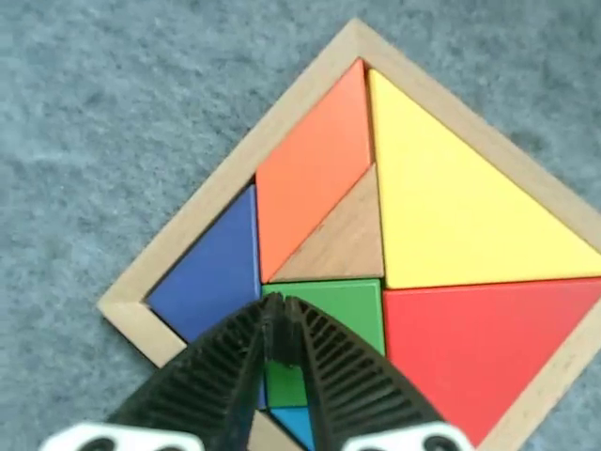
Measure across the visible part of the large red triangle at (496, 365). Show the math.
Actual size ~ 3.8 cm
Opposite edges: (492, 285), (500, 418)
Size in the image = sqrt((500 - 492)**2 + (418 - 285)**2) = 133 px
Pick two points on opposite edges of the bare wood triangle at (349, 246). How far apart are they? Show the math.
Actual size ~ 2.4 cm
Opposite edges: (321, 222), (381, 275)
Size in the image = sqrt((381 - 321)**2 + (275 - 222)**2) = 80 px
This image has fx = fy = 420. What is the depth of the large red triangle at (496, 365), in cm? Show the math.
Distance = focal length * actual size / size in the image = 420 * 3.8 / 133 = 12.0 cm
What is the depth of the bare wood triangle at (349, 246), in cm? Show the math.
Distance = focal length * actual size / size in the image = 420 * 2.4 / 80 = 12.6 cm
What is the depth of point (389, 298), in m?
0.125
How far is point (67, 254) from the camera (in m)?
0.138
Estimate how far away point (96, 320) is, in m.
0.136
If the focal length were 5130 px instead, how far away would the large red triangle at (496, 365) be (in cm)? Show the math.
Distance = focal length * actual size / size in the image = 5130 * 3.8 / 133 = 146.6 cm
